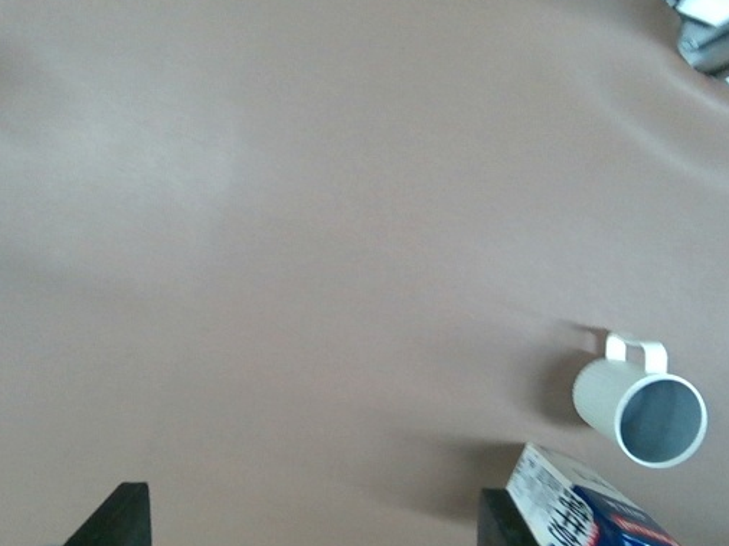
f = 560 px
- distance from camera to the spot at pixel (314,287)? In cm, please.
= 56.2
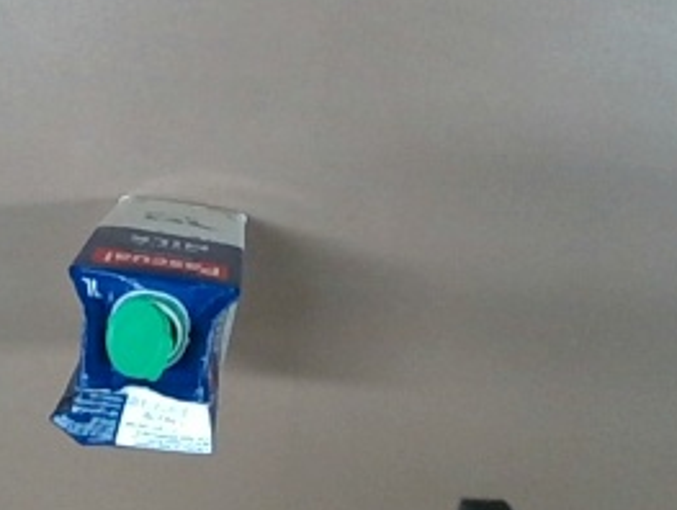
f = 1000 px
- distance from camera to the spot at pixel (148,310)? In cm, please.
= 38.8
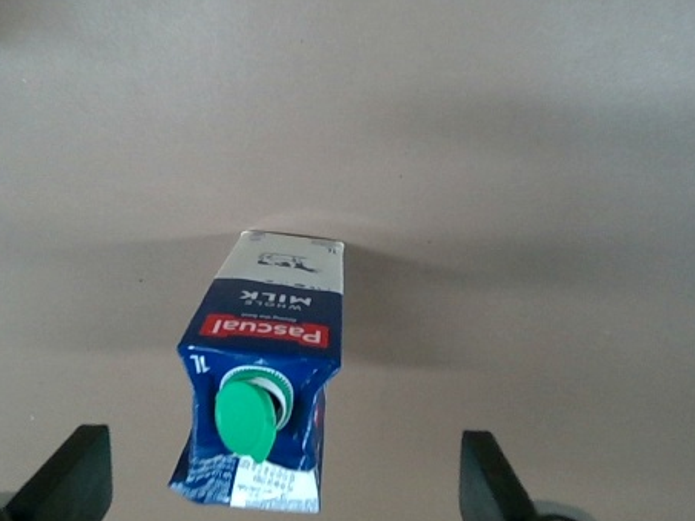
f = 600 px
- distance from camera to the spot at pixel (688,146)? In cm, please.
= 41.9
